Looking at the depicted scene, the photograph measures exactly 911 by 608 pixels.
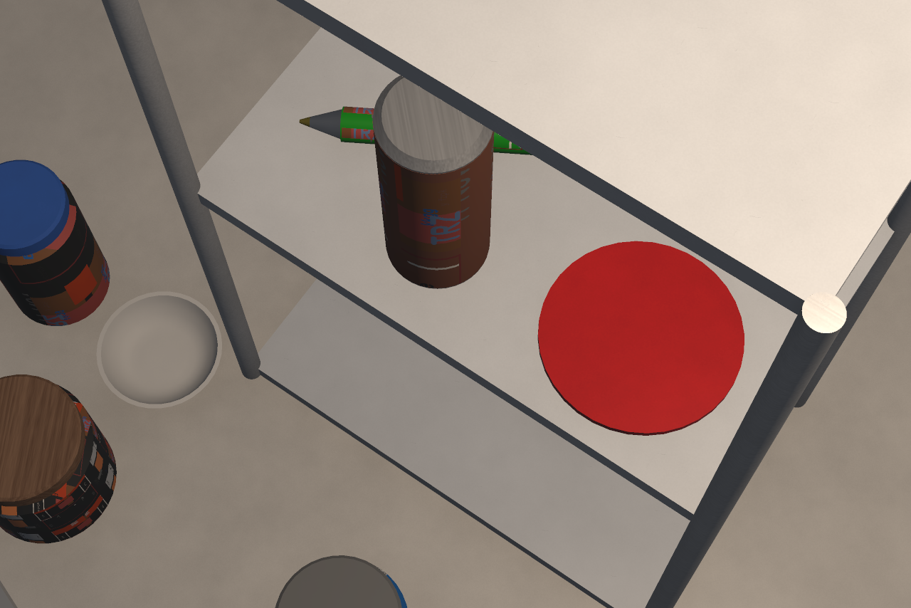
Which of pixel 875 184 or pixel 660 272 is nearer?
pixel 875 184

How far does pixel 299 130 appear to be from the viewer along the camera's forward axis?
0.829 meters

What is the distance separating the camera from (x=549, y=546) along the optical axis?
1.010m

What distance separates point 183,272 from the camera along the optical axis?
43.24 inches

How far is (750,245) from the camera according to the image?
512mm

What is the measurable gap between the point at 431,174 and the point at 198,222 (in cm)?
21.0

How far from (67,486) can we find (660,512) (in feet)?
1.231

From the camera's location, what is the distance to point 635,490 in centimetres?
102.4

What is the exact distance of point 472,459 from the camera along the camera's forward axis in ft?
3.388

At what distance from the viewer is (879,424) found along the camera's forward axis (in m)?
1.053

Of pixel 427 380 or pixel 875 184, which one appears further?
pixel 427 380

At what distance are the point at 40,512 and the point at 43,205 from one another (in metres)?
0.190

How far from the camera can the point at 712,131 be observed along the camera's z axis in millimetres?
529

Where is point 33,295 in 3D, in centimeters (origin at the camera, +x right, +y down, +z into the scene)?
(-27.6, -0.5, 102.7)

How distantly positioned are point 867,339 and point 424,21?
2.030 ft

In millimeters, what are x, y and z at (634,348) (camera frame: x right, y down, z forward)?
(89, 22, 776)

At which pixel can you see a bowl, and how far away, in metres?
(159, 349), 1.072 metres

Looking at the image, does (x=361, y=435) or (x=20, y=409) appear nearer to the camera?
(x=20, y=409)

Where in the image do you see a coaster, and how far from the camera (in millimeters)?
[640,338], 778 millimeters
